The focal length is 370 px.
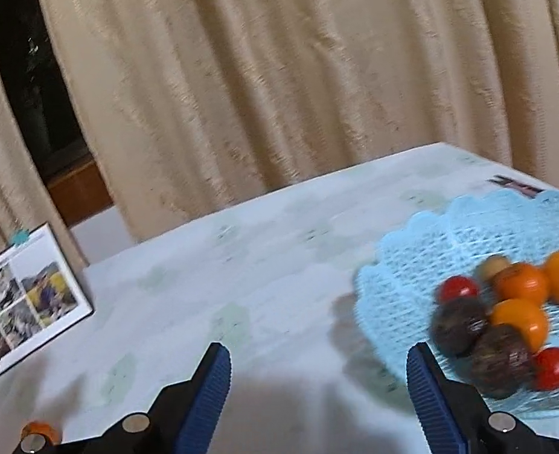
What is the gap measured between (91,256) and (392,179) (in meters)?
0.732

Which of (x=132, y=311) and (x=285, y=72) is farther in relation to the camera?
(x=285, y=72)

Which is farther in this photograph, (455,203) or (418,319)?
(455,203)

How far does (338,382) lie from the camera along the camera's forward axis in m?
0.234

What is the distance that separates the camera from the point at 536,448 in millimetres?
53

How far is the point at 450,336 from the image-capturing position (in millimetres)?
205

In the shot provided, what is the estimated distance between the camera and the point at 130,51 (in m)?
0.637

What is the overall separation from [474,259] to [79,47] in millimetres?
762

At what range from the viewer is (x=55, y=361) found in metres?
0.386

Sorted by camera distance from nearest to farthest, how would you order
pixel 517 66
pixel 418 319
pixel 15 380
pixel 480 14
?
pixel 418 319 → pixel 15 380 → pixel 480 14 → pixel 517 66

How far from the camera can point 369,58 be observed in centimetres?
75.4

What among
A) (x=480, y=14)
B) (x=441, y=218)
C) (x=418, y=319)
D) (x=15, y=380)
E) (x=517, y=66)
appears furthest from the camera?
(x=517, y=66)

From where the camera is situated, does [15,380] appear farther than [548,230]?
Yes

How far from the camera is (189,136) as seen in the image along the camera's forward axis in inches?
26.06

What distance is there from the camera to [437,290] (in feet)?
0.833

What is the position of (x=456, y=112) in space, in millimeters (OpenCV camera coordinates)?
(403, -274, 763)

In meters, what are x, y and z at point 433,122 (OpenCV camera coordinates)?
(0.347, -0.248, 0.780)

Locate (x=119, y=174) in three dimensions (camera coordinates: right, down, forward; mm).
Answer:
(-326, -110, 703)

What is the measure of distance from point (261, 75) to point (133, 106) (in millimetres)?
276

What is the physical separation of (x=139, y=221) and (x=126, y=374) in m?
0.474

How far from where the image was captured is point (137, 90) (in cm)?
68.2

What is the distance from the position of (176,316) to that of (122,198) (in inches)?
16.35

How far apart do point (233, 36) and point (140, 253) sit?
15.89 inches
